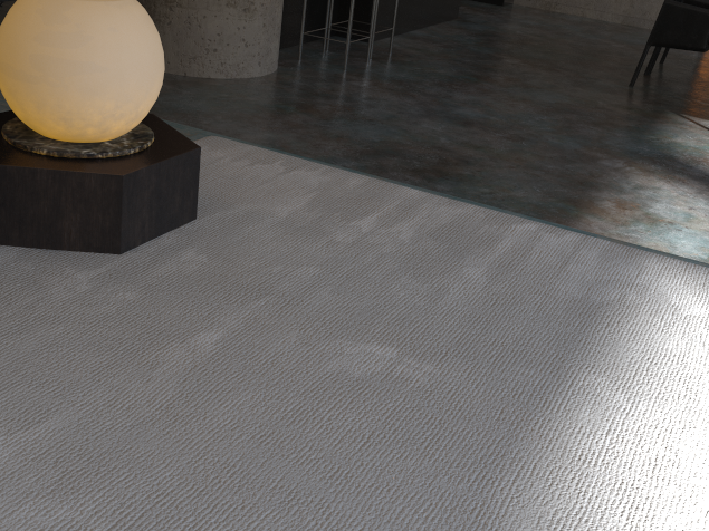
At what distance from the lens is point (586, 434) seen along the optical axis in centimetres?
215

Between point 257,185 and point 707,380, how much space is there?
5.31 feet

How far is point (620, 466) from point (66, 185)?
61.6 inches

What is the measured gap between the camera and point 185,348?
90.2 inches

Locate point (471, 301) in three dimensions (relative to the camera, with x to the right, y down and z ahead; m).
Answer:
(0.32, 0.10, 2.70)

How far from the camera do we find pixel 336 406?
2.14m

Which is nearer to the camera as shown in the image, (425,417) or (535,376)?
(425,417)

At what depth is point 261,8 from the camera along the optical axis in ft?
21.6

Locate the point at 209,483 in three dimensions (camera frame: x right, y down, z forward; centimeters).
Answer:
(-27, 40, 185)

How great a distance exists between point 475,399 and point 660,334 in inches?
28.0

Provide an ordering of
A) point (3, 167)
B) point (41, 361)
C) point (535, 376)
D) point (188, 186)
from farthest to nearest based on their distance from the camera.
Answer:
point (188, 186), point (3, 167), point (535, 376), point (41, 361)

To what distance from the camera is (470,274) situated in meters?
2.88

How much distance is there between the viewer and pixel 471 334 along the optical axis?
8.27 ft

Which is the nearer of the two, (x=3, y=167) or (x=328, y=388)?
(x=328, y=388)

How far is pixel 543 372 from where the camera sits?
2.38 m

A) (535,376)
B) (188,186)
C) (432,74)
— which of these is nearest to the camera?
(535,376)

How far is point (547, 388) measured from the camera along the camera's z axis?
7.55ft

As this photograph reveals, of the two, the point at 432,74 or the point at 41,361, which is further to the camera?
the point at 432,74

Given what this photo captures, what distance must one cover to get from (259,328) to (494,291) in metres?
0.72

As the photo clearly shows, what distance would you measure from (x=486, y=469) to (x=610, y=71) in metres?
7.08

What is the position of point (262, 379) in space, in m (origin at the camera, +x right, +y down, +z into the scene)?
(-0.20, 0.25, 2.20)

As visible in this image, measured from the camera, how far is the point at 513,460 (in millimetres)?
2031

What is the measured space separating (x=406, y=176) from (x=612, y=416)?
303 cm
